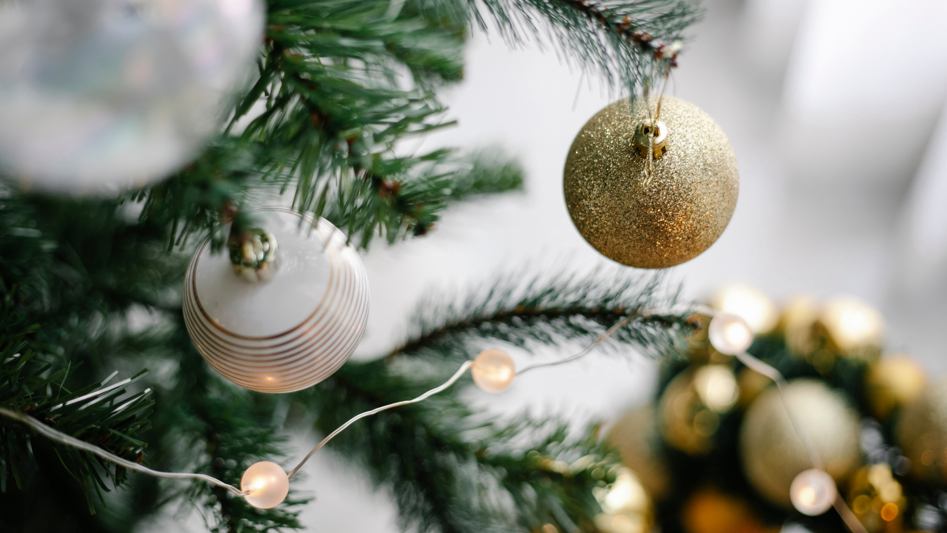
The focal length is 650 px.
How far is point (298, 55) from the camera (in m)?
0.180
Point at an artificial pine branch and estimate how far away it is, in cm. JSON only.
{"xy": [551, 312], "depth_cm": 26.3}
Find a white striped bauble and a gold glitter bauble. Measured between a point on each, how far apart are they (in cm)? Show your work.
White striped bauble: pixel (280, 305), depth: about 19.3 cm
Gold glitter bauble: pixel (667, 192), depth: about 21.0 cm
Gap in the image plane: about 12.4 cm
Depth gap = 21.0 - 19.3 = 1.7 cm
Straight-line distance = sqrt(gap in the image plane^2 + depth gap^2) = sqrt(12.4^2 + 1.7^2) = 12.5 cm
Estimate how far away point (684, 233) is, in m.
0.214
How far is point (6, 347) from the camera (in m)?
0.192
